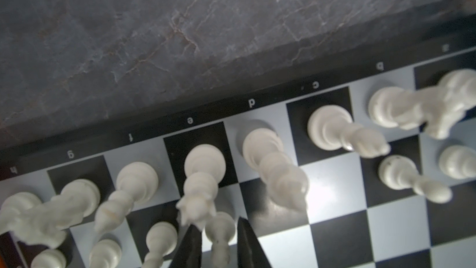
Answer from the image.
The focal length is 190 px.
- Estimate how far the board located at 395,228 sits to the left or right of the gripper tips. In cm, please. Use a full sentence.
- To line the gripper up with the board located at 395,228, it needs to move 9.6 cm to the right.
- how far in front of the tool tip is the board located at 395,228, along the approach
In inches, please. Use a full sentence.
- To be level with the board located at 395,228, the gripper must still advance 0.2 in.
